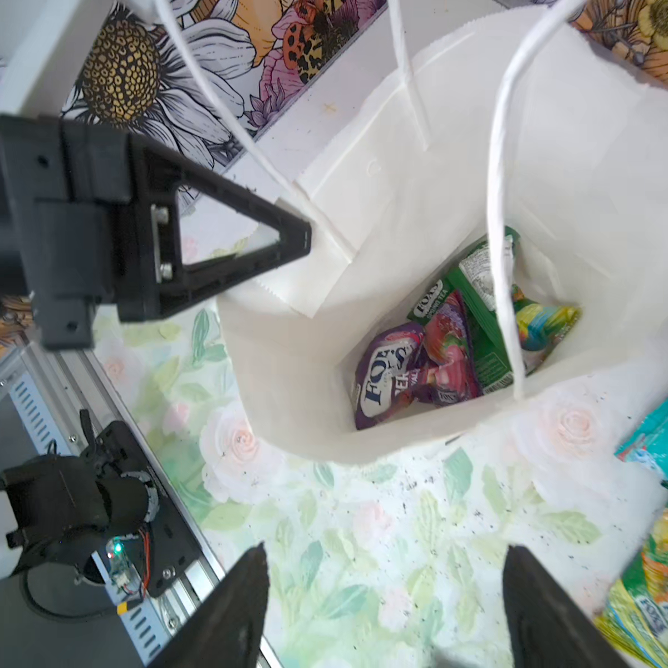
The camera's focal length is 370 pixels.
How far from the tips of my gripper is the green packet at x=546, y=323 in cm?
~32.1 centimeters.

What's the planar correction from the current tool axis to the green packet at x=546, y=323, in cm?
Right by 16.0 centimeters and down by 5.1 centimeters.

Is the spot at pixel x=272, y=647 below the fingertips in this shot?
Yes.

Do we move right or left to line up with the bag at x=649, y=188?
Right.

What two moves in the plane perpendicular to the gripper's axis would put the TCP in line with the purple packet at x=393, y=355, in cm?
Right by 1.1 centimeters and down by 7.0 centimeters.

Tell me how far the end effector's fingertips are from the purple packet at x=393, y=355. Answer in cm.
~25.6 centimeters.

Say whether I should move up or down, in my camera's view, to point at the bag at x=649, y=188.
Up.

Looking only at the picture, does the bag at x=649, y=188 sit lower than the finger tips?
No.

